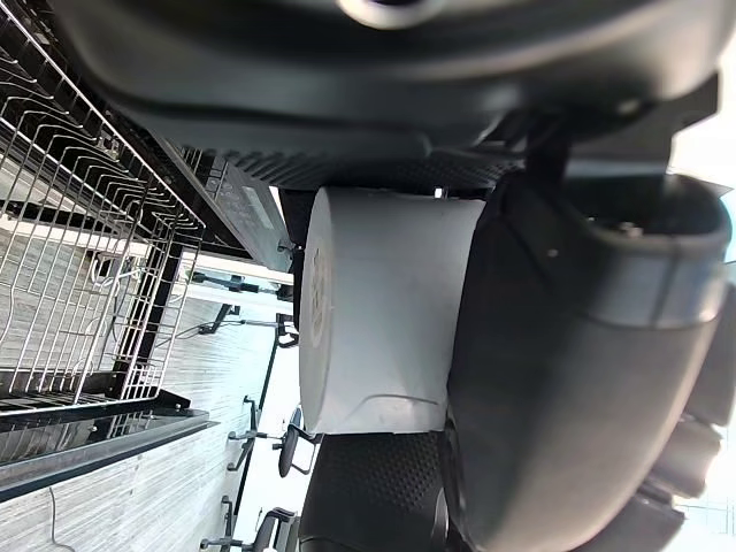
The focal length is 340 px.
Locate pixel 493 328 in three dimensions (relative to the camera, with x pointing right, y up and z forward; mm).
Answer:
(18, -5, 56)

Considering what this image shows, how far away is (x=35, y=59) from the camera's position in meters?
0.284

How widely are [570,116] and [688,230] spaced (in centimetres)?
2.1

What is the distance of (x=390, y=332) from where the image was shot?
69 mm

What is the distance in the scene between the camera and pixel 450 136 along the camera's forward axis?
5.0 centimetres

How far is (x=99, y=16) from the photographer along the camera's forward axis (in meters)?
0.037

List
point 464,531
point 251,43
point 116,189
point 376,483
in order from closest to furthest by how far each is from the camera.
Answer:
point 251,43
point 464,531
point 376,483
point 116,189

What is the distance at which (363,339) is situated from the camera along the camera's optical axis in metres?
0.069

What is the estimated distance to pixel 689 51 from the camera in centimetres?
3.9

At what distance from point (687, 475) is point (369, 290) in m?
0.068

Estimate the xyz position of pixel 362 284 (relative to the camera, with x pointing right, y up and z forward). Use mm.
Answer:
(-4, 2, 69)

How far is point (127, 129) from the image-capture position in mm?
392

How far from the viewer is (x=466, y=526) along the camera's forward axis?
2.58 inches

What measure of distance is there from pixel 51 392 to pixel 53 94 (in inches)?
15.63

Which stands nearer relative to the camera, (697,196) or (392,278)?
(697,196)

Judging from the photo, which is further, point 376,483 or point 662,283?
point 376,483

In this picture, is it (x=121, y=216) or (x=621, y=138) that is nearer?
(x=621, y=138)

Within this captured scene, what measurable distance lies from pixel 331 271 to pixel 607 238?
0.155 ft

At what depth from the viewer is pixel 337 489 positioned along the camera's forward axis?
0.291 feet

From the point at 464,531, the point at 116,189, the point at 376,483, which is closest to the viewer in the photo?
the point at 464,531

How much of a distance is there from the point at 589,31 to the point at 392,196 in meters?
0.048

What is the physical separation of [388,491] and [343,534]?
1.6 centimetres

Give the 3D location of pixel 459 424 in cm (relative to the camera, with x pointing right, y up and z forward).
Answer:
(1.4, -2.4, 6.4)
